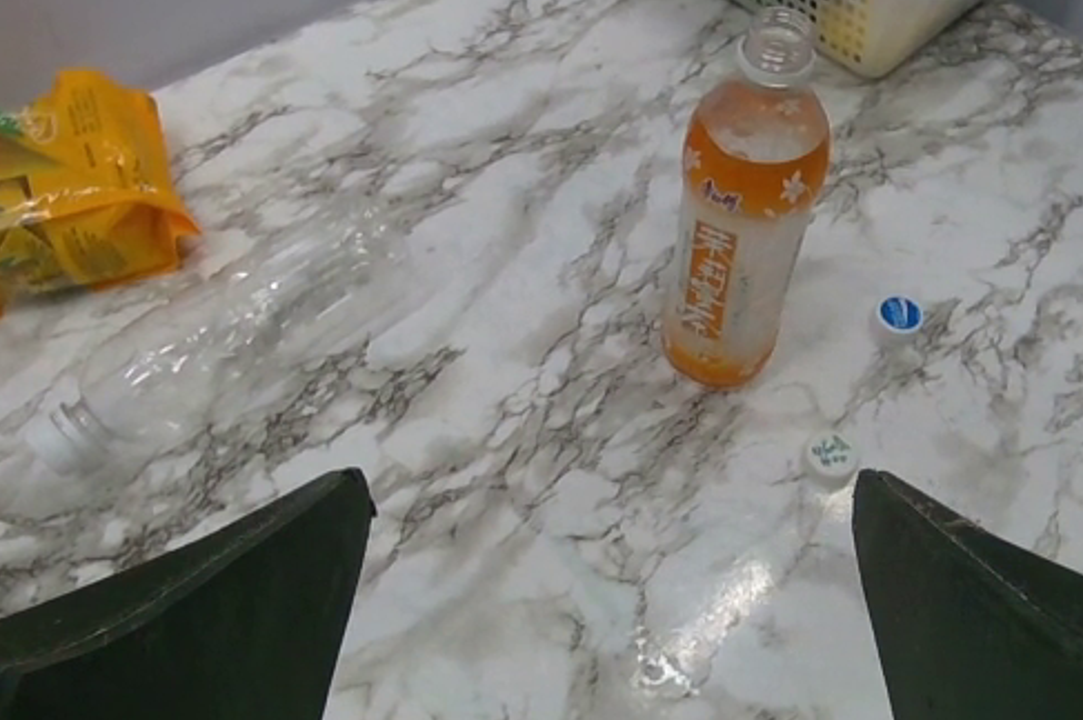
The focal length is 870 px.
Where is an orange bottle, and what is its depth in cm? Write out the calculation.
Position in the image: (741, 218)
Edge pixels: (684, 177), (810, 216)
Apparent size = sqrt((810 - 684)^2 + (216 - 177)^2) = 132 px
Actual size: about 5.8 cm
Depth = focal length * actual size / apparent size = 870 * 5.8 / 132 = 38.2 cm
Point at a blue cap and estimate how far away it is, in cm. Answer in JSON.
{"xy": [899, 314], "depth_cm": 52.1}
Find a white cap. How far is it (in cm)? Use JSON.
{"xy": [828, 452], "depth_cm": 47.3}
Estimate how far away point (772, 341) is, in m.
0.48
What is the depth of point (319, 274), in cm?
53.4
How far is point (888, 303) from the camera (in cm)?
52.4
